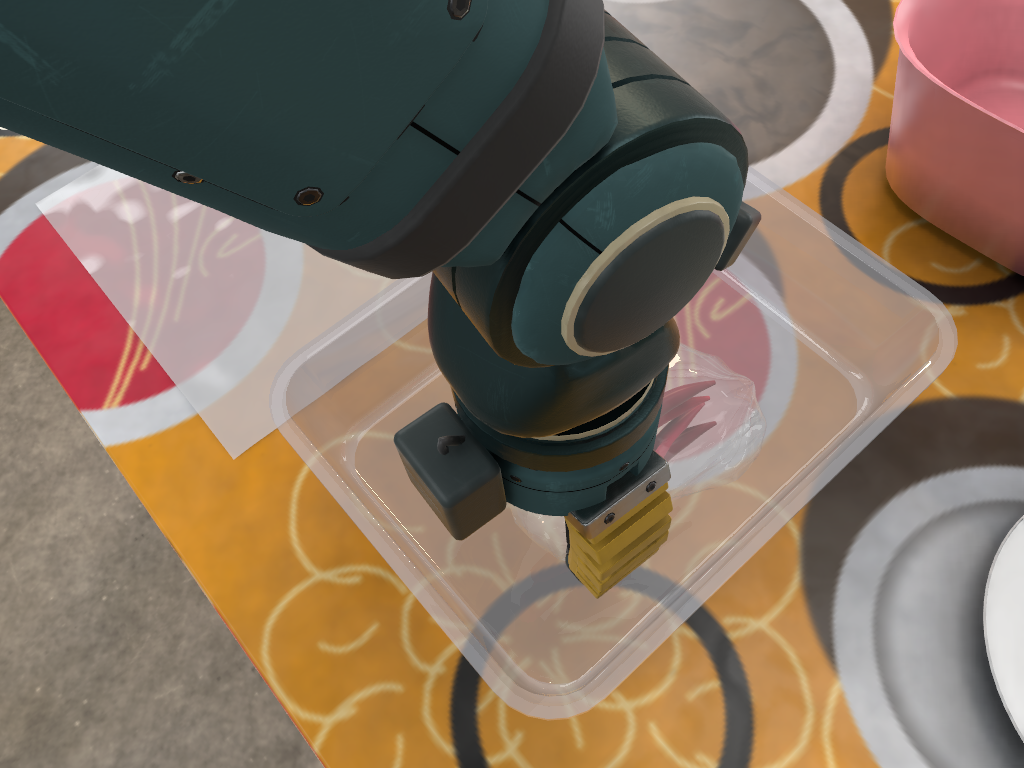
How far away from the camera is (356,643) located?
40.6cm

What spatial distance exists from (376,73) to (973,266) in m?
0.472

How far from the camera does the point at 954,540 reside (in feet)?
1.354

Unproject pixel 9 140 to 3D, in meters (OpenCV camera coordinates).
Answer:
(-0.347, -0.168, 0.589)

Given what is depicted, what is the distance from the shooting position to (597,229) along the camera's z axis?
6.34 inches

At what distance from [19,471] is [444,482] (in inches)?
50.07

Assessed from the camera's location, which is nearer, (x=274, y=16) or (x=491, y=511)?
(x=274, y=16)

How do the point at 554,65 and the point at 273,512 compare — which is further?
the point at 273,512

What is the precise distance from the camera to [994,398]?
0.448 m

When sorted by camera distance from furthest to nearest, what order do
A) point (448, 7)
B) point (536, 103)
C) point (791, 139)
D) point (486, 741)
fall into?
point (791, 139)
point (486, 741)
point (536, 103)
point (448, 7)

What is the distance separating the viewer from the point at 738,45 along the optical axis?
1.936 ft

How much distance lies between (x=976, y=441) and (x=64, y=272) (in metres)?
0.533

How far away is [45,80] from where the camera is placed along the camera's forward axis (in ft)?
0.297

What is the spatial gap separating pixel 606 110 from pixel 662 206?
0.025 meters

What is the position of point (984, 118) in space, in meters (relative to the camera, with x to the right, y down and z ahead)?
(0.226, -0.127, 0.408)

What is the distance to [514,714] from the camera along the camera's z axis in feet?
1.267

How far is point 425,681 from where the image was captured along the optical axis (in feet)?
1.298

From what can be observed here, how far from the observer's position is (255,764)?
1074 millimetres

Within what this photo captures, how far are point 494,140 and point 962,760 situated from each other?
36.5 centimetres

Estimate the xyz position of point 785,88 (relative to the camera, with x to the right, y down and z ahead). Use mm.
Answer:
(182, -197, 567)

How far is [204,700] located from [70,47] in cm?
117.7

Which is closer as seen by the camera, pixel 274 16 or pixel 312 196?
pixel 274 16

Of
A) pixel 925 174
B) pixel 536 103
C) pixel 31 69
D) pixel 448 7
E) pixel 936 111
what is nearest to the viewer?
pixel 31 69
